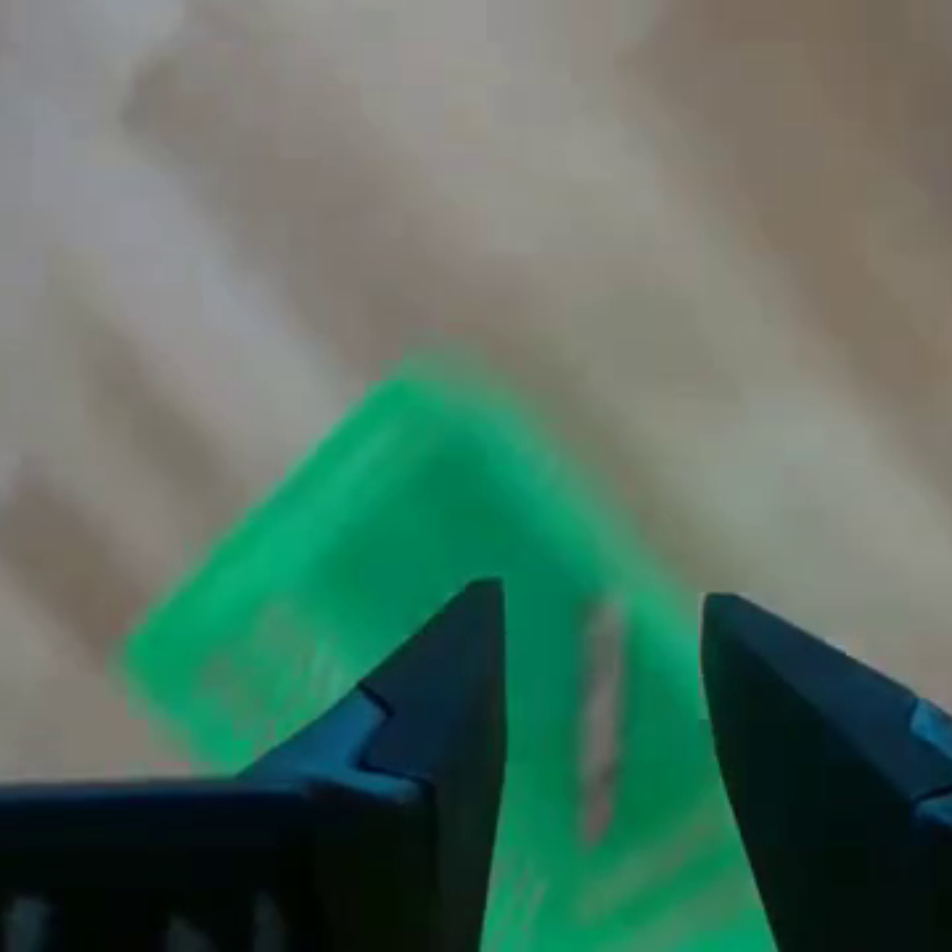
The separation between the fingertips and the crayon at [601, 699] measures 136 mm.
